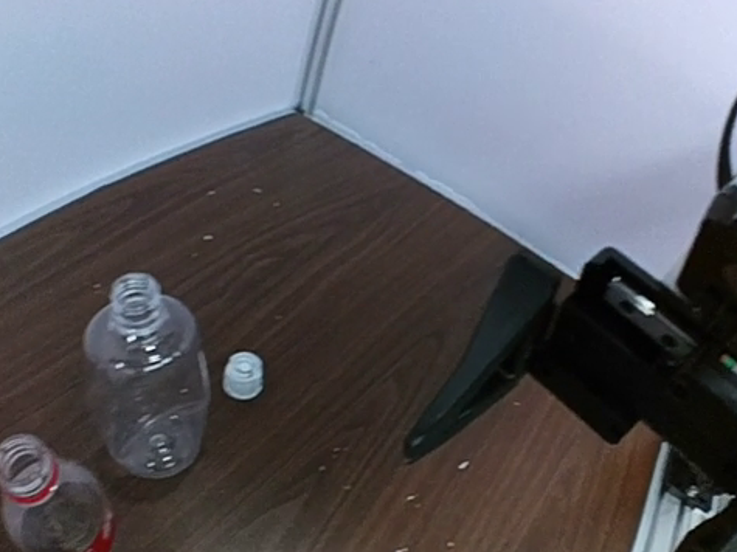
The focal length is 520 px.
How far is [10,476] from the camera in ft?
0.614

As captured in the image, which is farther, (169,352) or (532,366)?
(169,352)

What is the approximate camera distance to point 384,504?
38.3cm

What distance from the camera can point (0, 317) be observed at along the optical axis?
414 mm

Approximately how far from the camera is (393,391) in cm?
47.0

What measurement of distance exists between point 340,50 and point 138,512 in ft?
2.427

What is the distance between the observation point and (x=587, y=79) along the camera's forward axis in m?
0.613

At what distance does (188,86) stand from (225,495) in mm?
531

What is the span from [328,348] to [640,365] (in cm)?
34.9

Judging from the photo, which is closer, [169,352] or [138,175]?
[169,352]

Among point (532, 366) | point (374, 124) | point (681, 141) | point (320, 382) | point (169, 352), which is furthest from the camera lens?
point (374, 124)

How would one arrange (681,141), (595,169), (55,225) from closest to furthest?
1. (55,225)
2. (681,141)
3. (595,169)

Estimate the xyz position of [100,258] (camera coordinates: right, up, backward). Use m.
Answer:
(-0.281, 0.023, -0.500)

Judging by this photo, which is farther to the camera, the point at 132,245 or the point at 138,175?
the point at 138,175

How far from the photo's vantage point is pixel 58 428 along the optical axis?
14.08 inches

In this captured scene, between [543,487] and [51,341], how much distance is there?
1.526ft

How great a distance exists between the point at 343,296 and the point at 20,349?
0.326 m

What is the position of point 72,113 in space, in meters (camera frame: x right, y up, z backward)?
(-0.341, 0.190, -0.519)

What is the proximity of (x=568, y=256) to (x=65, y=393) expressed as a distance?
668mm

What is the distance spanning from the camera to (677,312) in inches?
6.31

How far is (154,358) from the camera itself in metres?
0.276

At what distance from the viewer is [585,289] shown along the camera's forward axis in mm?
181

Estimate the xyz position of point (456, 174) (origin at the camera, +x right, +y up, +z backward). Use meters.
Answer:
(0.135, 0.159, -0.793)
